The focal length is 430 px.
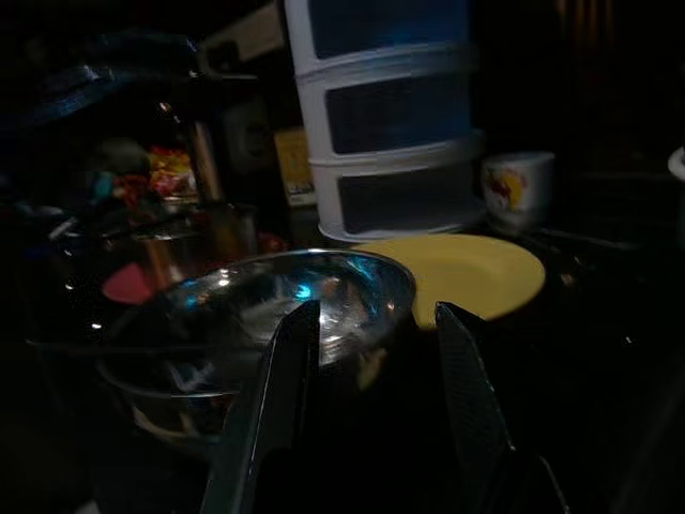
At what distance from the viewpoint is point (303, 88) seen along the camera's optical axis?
521mm

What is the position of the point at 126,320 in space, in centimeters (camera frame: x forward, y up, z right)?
(24.0, -4.1, -11.9)

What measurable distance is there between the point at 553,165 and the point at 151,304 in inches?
18.07

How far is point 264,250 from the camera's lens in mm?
518

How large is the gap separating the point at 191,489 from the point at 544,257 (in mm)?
361

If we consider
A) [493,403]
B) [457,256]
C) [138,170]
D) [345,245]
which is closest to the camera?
[493,403]

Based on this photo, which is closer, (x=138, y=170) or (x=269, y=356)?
(x=269, y=356)

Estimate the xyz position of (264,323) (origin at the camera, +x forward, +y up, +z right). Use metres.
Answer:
(0.274, -0.048, -0.048)

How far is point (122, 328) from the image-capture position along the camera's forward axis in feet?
0.771

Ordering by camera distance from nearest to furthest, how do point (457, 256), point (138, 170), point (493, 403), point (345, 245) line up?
point (493, 403)
point (457, 256)
point (345, 245)
point (138, 170)

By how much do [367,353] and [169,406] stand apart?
0.075 meters

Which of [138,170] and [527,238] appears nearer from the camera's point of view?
[527,238]

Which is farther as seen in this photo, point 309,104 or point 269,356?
point 309,104

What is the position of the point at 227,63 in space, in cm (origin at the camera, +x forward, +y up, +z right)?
(100.1, 42.4, -26.1)

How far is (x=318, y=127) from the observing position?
0.514 meters

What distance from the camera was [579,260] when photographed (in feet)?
1.323

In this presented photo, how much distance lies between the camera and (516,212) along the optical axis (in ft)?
1.676

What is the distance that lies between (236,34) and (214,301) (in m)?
0.845

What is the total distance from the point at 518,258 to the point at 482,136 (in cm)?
18.2

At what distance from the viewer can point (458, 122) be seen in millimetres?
594

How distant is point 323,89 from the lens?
488mm

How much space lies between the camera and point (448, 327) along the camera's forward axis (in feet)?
0.333

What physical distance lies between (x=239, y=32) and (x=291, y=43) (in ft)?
1.638
